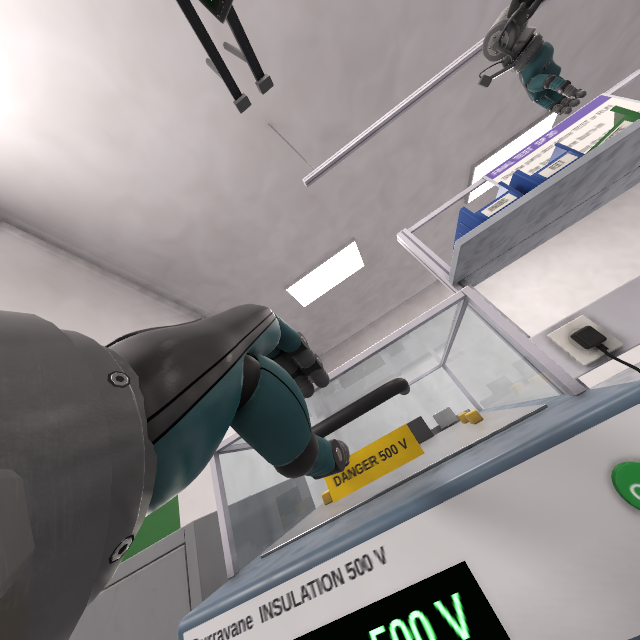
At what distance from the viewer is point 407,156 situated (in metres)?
2.62

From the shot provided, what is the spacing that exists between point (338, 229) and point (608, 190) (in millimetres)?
2548

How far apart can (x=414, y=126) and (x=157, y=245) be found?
288.7 centimetres

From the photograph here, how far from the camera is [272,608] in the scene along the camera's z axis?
0.15 m

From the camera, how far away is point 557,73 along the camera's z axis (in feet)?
1.86

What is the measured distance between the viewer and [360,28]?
167.5 centimetres

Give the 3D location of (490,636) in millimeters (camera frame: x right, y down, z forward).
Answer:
(84, 157, 113)

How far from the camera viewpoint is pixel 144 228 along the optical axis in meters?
2.05

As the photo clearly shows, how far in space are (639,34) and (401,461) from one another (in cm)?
570.7

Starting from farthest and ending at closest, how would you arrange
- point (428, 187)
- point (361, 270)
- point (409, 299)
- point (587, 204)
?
point (409, 299), point (361, 270), point (428, 187), point (587, 204)

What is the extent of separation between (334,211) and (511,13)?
2.37 metres

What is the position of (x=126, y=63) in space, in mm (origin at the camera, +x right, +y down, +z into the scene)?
(-1160, -1537, 1365)

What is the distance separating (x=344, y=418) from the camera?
183mm

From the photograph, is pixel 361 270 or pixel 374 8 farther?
pixel 361 270

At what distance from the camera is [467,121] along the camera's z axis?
2610mm

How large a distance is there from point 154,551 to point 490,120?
433.3 cm

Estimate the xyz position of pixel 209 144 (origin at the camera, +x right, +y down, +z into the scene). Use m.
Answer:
(-0.876, -1.391, 1.805)

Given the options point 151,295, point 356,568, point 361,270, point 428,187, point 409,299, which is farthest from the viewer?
point 409,299

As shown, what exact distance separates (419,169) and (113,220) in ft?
10.73

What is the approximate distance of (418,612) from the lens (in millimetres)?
125

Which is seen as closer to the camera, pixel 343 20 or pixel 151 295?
pixel 343 20

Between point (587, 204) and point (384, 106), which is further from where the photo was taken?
point (384, 106)

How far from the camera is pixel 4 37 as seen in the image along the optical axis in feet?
3.79
